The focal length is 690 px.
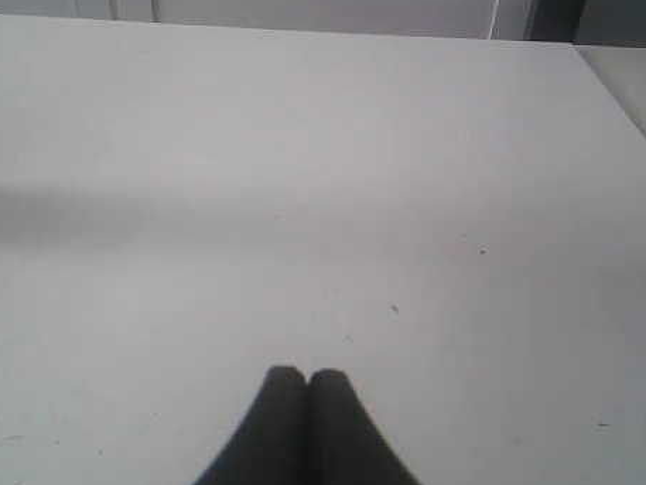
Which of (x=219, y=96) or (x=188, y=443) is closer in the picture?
(x=188, y=443)

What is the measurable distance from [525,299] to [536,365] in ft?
0.163

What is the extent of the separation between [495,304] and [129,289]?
0.198 metres

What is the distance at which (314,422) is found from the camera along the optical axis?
97 mm

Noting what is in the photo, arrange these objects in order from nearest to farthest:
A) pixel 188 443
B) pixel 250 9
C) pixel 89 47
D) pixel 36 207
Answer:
pixel 188 443 < pixel 36 207 < pixel 89 47 < pixel 250 9

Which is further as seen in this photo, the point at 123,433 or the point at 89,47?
the point at 89,47

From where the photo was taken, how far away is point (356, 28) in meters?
0.806

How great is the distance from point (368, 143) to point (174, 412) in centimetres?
27.3

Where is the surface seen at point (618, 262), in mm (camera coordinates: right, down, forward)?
(172, 11, 414)

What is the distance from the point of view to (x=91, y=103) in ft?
1.802

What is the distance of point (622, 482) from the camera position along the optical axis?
0.960ft

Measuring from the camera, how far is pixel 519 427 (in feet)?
1.027

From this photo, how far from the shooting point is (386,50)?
66.5 centimetres

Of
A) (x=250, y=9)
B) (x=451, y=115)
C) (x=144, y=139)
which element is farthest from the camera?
(x=250, y=9)

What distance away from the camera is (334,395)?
0.112 m

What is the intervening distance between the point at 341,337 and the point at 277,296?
0.147ft

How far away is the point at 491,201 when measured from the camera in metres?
0.460

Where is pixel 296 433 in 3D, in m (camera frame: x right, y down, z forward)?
(-0.004, 0.025, 0.093)

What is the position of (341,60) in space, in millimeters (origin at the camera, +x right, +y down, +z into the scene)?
(17, -168, 642)

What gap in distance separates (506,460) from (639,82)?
45.7 cm

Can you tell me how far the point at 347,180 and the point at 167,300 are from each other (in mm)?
162

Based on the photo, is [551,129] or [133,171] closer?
[133,171]

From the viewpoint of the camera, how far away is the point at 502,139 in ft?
1.735
